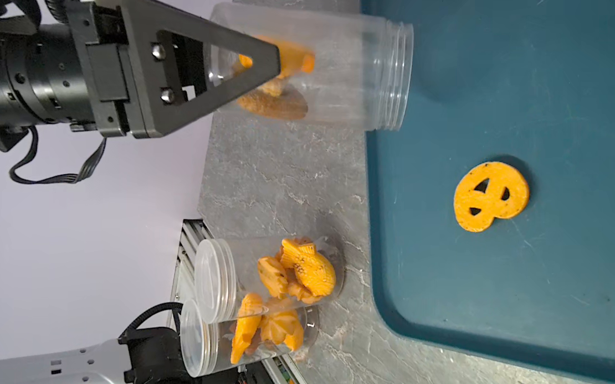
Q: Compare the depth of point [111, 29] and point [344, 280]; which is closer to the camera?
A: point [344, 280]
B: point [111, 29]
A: B: point [111, 29]
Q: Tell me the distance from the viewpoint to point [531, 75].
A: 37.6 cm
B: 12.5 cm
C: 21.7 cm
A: C: 21.7 cm
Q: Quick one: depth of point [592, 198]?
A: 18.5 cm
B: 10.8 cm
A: A: 18.5 cm
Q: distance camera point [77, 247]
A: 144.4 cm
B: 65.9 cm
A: B: 65.9 cm
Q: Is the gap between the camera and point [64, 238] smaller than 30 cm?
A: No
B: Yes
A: A: No
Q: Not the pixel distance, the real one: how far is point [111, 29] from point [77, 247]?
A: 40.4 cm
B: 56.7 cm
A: B: 56.7 cm
